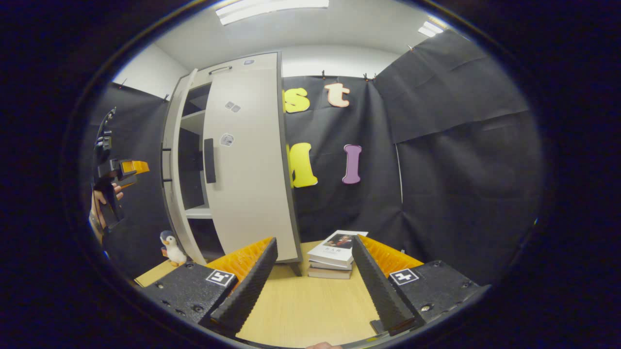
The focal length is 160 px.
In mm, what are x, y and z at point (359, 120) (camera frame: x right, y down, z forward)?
(333, -445, 973)

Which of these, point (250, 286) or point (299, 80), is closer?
point (250, 286)

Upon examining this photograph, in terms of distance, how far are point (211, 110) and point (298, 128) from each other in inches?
24.69

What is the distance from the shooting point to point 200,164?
2.183 feet

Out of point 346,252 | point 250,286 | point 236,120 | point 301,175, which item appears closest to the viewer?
point 250,286

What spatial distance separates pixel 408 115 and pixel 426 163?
1.192ft

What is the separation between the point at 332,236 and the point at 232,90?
32.51 inches

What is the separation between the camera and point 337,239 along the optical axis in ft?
2.20

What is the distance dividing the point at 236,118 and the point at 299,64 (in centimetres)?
114.6

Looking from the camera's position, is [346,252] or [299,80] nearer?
[346,252]

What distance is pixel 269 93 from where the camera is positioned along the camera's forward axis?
44.1cm

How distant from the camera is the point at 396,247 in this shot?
100.0cm

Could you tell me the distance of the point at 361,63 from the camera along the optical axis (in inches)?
43.44

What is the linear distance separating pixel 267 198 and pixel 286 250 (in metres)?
0.22

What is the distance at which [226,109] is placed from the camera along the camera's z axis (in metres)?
0.41

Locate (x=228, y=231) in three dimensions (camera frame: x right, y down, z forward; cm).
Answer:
(-26.4, 19.5, 41.5)

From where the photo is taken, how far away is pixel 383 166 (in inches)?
38.53

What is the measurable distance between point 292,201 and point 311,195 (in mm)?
494

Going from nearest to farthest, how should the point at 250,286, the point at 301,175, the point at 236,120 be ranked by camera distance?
the point at 250,286
the point at 236,120
the point at 301,175

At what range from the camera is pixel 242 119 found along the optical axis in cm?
42.1

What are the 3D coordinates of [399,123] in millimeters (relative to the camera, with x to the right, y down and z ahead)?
(594, -417, 870)

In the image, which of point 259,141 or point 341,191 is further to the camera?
point 341,191

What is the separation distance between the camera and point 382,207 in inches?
39.82
